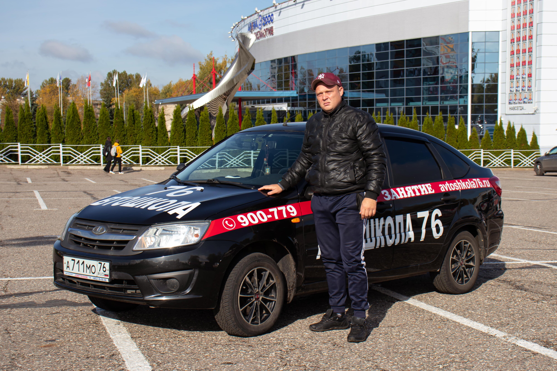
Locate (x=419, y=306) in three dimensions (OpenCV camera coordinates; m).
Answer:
(1.29, 1.11, 4.84)

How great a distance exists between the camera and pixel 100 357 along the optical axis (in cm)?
353

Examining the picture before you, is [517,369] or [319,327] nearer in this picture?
[517,369]

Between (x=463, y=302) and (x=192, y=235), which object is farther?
(x=463, y=302)

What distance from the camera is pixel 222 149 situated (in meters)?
5.15

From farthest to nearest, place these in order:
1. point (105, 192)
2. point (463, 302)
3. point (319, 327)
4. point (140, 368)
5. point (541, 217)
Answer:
point (105, 192) → point (541, 217) → point (463, 302) → point (319, 327) → point (140, 368)

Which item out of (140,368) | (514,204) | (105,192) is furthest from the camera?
(105,192)

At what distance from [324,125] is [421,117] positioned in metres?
46.1

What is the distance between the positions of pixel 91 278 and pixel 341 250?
5.93ft

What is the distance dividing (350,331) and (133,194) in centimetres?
211

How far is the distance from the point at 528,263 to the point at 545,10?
40441 millimetres

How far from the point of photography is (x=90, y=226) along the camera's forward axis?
12.8 feet

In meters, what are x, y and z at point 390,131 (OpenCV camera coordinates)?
(1.06, -0.51, 4.99)

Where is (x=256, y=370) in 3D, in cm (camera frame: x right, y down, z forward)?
(-14, 117, 334)

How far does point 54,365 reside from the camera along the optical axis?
11.0 ft

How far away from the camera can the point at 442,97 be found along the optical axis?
4662 centimetres

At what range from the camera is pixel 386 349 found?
373 cm

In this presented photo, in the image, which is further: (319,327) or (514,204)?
(514,204)

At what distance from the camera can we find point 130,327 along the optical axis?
4172mm

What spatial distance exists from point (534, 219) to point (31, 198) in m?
12.1

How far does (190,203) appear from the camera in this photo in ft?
12.8

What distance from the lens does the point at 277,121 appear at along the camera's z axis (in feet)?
152

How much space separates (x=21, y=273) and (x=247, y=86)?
64714mm
